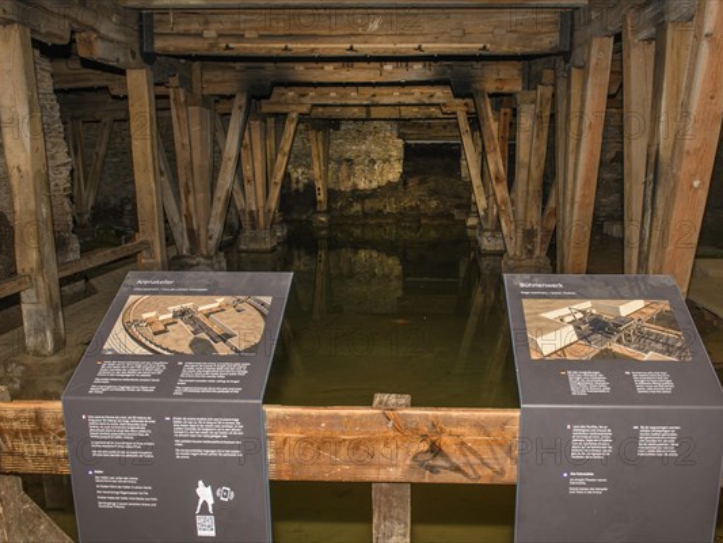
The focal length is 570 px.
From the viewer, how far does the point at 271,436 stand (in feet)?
5.91

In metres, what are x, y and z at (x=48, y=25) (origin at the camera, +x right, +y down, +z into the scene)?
(-2.29, -1.80, 4.18)

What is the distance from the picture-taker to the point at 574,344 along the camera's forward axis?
1.80m

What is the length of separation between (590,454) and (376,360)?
11.2 feet

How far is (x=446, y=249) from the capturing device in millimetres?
11049

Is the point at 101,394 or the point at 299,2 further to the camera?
the point at 299,2

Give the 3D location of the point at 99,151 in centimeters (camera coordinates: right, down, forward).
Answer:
(-511, -234, 1113)

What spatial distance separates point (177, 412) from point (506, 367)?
3729 mm

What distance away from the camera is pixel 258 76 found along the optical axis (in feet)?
23.9

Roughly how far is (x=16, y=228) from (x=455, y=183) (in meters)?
13.1

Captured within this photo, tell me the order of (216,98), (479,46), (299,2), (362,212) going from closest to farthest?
(299,2), (479,46), (216,98), (362,212)

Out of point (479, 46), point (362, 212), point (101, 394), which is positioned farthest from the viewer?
point (362, 212)

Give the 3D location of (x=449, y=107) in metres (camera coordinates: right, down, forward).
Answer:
(1.52, -2.82, 9.74)

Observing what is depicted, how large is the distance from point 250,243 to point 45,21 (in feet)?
21.3

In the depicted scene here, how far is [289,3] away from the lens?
4590 mm

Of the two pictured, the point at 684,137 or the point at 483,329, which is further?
the point at 483,329

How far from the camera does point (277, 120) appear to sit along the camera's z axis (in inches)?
518

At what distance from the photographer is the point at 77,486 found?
182 centimetres

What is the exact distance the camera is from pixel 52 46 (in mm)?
6527

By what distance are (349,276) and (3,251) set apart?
444 centimetres

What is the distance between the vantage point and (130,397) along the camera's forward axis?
5.73ft

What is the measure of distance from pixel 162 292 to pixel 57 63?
726 cm

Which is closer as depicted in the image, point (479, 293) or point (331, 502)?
point (331, 502)
